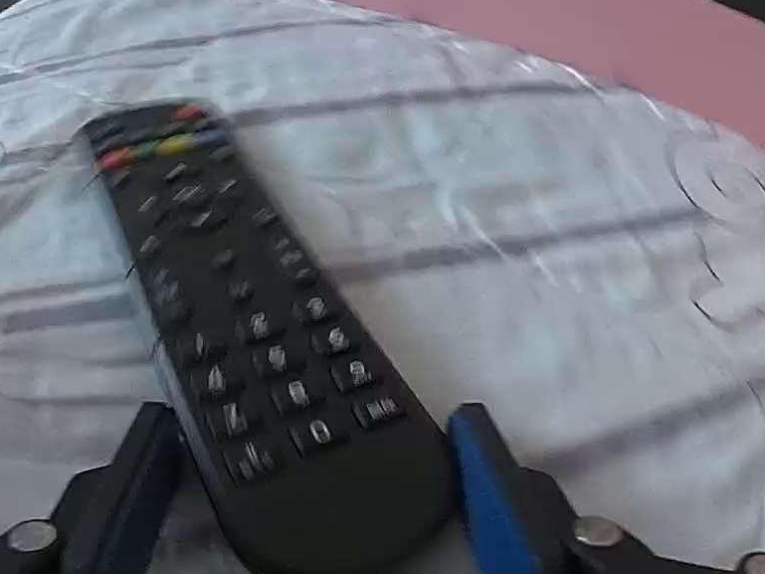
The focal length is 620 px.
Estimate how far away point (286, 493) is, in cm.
10.2
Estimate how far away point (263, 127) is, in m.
0.19
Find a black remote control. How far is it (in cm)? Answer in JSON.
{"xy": [322, 465], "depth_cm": 10.5}
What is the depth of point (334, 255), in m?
0.15
